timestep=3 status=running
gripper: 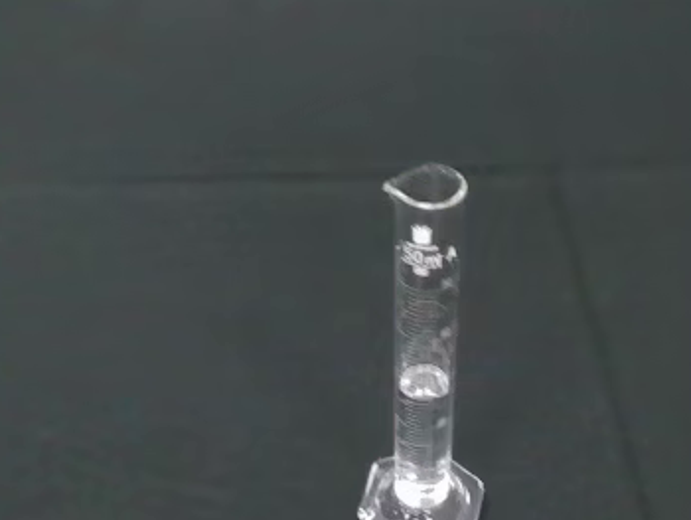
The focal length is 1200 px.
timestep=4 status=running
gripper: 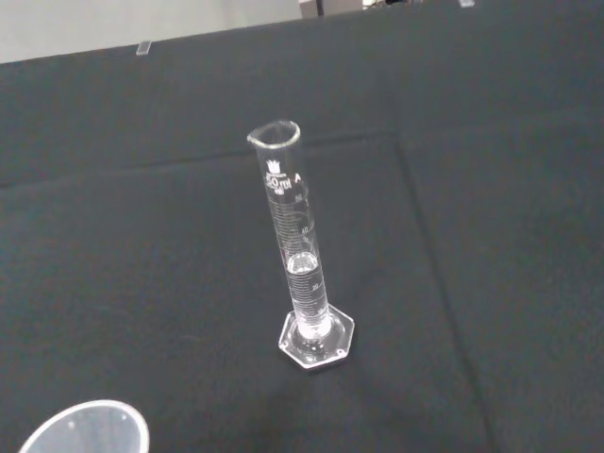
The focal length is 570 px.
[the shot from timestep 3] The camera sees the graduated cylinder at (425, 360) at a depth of 20.1 inches.
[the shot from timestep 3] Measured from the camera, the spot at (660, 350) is 26.2 inches away.
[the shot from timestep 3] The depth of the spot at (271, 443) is 24.5 inches.
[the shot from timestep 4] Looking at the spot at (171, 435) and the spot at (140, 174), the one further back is the spot at (140, 174).
